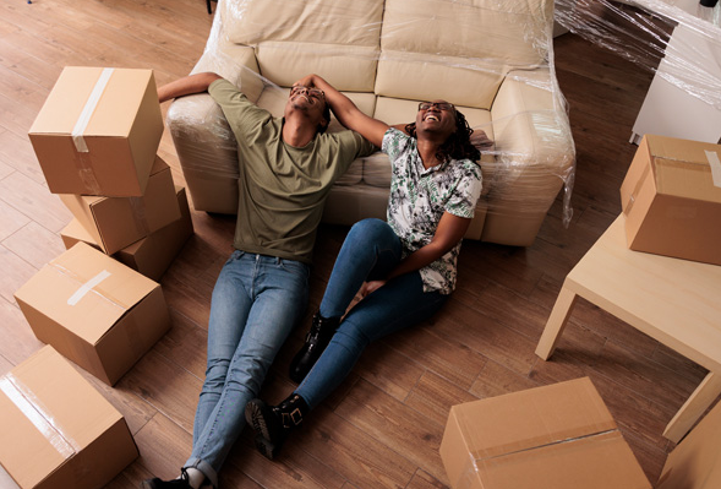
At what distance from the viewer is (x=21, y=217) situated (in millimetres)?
2273

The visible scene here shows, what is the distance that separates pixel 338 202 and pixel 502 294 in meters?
0.68

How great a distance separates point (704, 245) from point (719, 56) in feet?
2.92

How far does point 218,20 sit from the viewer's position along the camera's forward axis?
237 centimetres

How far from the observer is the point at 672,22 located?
2404 millimetres

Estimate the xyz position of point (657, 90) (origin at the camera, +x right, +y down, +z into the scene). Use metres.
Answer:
(1.28, -0.67, 2.61)

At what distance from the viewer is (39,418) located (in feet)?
4.99

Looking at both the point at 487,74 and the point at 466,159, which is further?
the point at 487,74

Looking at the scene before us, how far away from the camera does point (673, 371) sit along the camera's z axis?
196 cm

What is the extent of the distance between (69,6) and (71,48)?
51 centimetres

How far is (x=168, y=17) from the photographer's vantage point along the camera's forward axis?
3.39m

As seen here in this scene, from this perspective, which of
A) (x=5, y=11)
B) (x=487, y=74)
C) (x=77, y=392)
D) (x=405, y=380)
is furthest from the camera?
(x=5, y=11)

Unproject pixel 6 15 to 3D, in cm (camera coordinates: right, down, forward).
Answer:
(-197, -128, 335)

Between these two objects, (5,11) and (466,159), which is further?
(5,11)

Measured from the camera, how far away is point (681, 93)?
8.18 feet

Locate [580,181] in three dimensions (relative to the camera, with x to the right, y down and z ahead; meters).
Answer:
(0.95, -0.27, 2.61)

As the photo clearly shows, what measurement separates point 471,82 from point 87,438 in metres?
1.74

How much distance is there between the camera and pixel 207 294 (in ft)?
6.85

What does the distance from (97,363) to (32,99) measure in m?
1.64

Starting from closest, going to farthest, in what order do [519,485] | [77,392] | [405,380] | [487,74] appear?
[519,485] → [77,392] → [405,380] → [487,74]

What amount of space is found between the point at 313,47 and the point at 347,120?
43 centimetres

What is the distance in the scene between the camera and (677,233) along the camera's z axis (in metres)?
1.66

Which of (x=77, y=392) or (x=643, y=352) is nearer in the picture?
(x=77, y=392)
